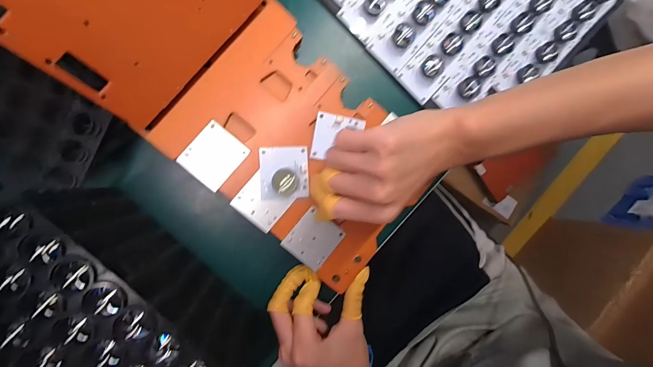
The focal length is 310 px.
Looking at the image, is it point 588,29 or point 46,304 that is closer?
point 46,304

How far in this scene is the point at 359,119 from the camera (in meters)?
0.295

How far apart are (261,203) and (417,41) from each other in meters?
0.240

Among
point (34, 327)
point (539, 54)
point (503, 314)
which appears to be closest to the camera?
point (34, 327)

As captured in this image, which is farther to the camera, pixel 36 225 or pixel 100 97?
pixel 100 97

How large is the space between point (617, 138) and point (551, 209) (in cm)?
40.9

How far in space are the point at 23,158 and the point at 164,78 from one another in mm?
129

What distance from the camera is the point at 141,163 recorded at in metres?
0.302

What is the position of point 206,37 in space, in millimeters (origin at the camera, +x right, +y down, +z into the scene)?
(-101, -122, 256)

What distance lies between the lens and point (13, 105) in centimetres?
23.6

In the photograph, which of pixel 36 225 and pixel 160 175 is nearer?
pixel 36 225

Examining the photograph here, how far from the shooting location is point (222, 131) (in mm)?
278

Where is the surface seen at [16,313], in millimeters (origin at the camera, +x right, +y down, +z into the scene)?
(-180, 76, 177)

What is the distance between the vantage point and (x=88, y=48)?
20.6cm

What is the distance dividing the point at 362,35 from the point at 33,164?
319 mm

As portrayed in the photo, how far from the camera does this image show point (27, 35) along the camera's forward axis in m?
0.180

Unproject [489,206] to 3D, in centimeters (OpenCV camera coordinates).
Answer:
(51.1, 7.2, 96.1)

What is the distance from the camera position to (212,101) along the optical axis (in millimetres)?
275

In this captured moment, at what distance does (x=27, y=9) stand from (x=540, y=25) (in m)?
0.466

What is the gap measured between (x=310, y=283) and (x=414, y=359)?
1.004ft

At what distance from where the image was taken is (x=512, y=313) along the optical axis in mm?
467

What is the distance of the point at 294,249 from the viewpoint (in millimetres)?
291

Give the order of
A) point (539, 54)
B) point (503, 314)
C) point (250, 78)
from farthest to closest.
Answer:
point (503, 314) → point (539, 54) → point (250, 78)
